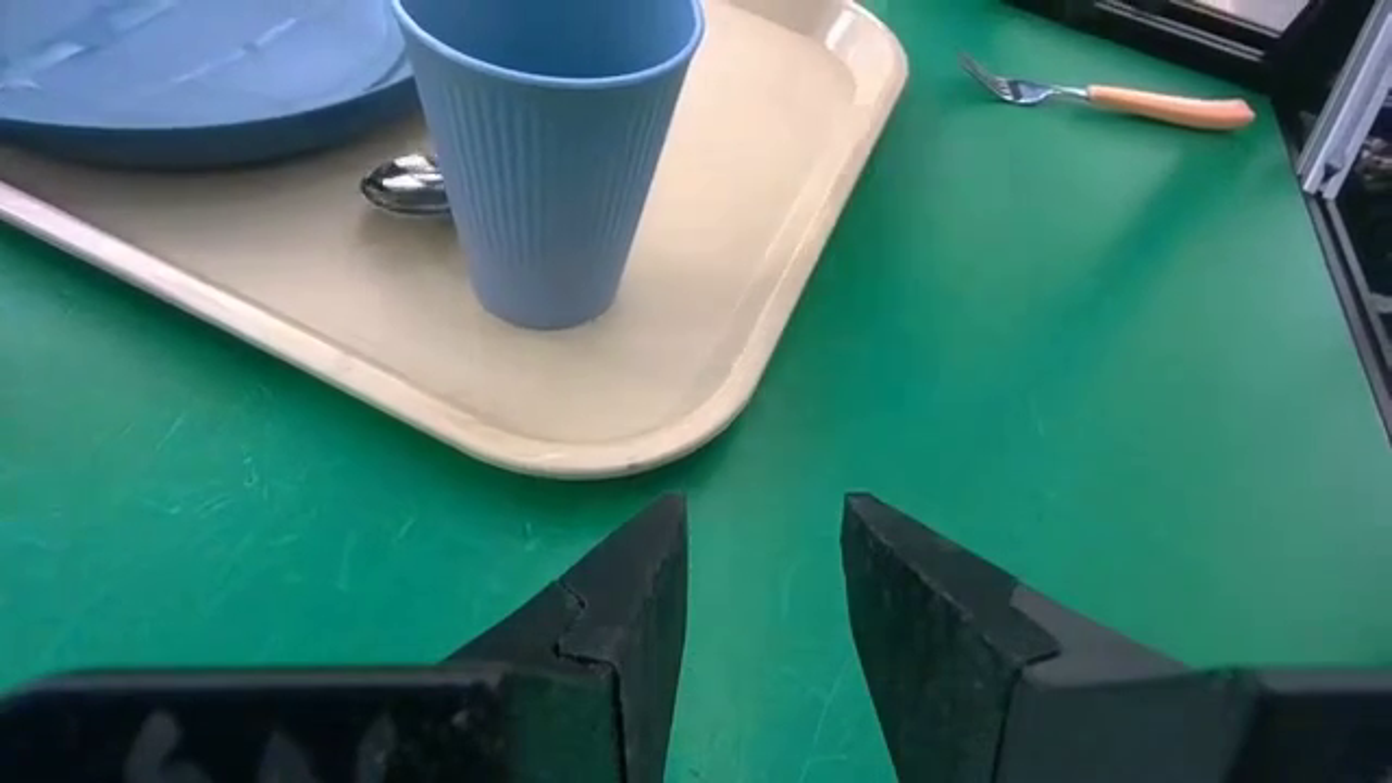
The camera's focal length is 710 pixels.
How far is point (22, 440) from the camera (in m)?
0.204
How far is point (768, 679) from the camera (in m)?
0.203
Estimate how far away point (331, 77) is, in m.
0.321
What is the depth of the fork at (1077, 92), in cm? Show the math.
Actual size ≈ 18.0 cm
Edge pixels: (970, 75), (1249, 121)
Size in the image = √((1249 - 970)² + (121 - 75)²) = 283 px
Distance = focal length · actual size / size in the image = 710 · 18.0 / 283 = 45.2 cm
